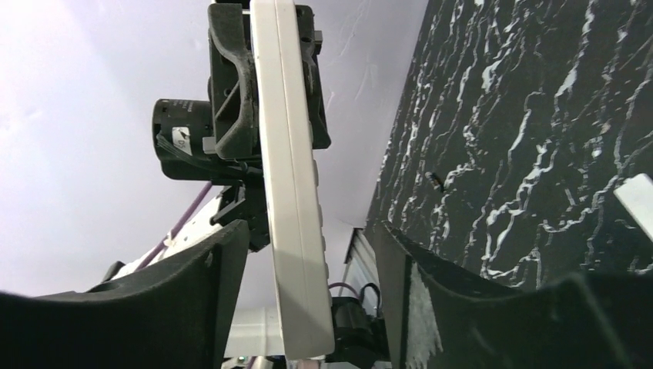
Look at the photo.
In this picture, how far from the camera is the surface at 284,263? 12.5 cm
Tell me the distance from the viewpoint to the surface at 356,235. 80.0 cm
Tell me how far into the scene the surface at 421,183 sits, measured from the camera. 56.4 cm
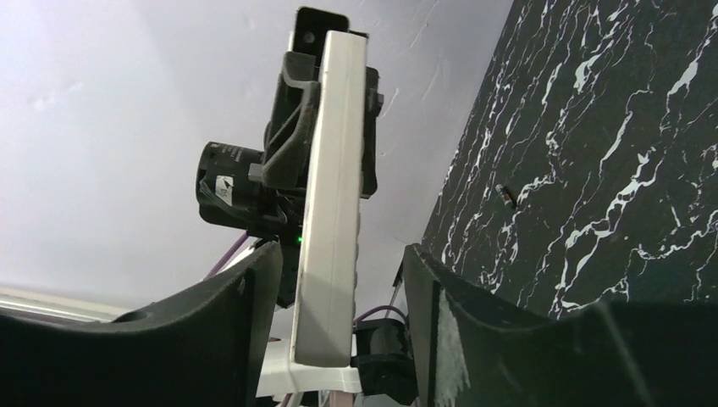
In this picture, how far from the camera is the surface at 429,61? 65.6 cm
Tell me the distance from the viewpoint to the surface at 479,377. 6.0 cm
Tell me how far into the scene the surface at 545,269 sits, measured from the camera. 39.0 cm
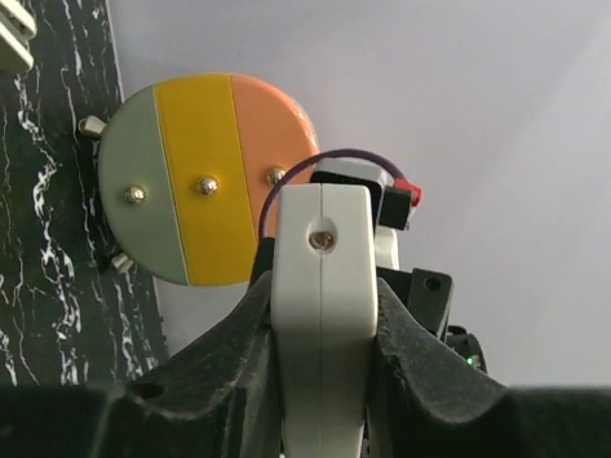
In this picture, how far from the camera is the surface at 545,328? 81.7 cm
Tell me the distance from the viewpoint to the surface at 512,118. 76.8 cm
Tell me how far into the scene the surface at 392,360 sits, measured from the camera. 9.1 cm
